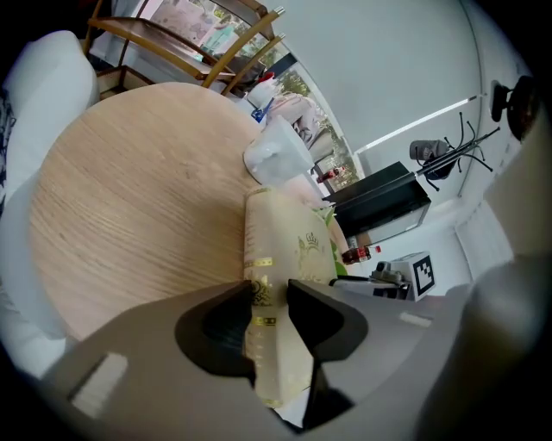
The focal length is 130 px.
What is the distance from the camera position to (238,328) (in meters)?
0.07

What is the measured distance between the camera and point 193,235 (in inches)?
4.15

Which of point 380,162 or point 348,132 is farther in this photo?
point 380,162

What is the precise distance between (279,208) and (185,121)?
0.593 ft

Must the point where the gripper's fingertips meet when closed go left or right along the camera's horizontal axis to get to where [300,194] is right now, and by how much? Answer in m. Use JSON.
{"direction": "right", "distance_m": 0.070}

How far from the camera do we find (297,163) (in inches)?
6.80

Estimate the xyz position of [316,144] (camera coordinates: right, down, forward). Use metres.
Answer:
(0.273, -0.461, 0.727)

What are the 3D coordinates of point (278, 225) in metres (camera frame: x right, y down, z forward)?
(0.005, 0.007, 0.122)

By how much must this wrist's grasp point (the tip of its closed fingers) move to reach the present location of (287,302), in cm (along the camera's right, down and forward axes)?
(0.5, 2.1, -0.9)

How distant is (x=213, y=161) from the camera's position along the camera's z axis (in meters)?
0.15

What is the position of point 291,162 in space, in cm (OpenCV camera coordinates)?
(2.5, -7.8, 17.2)

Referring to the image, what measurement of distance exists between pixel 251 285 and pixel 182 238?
0.07 m

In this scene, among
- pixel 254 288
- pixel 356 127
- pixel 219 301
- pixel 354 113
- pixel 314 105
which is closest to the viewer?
pixel 219 301

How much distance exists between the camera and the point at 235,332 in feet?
0.23

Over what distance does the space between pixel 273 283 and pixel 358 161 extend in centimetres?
128.4

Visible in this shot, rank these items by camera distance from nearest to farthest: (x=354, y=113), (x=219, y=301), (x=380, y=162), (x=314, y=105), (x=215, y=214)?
1. (x=219, y=301)
2. (x=215, y=214)
3. (x=314, y=105)
4. (x=354, y=113)
5. (x=380, y=162)

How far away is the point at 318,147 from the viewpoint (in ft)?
2.43

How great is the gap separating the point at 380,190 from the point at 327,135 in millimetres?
457

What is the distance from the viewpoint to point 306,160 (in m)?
0.17

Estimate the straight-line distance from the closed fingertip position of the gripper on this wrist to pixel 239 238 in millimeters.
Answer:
65

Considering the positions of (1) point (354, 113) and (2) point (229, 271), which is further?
(1) point (354, 113)

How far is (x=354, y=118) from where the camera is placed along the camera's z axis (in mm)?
702

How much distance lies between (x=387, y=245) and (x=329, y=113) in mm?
2259

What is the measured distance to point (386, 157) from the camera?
89.3 cm

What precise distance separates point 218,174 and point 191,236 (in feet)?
0.28

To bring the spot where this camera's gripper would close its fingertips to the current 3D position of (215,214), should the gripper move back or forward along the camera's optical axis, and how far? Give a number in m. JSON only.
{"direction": "forward", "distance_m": 0.020}

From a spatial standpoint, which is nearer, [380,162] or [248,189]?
[248,189]
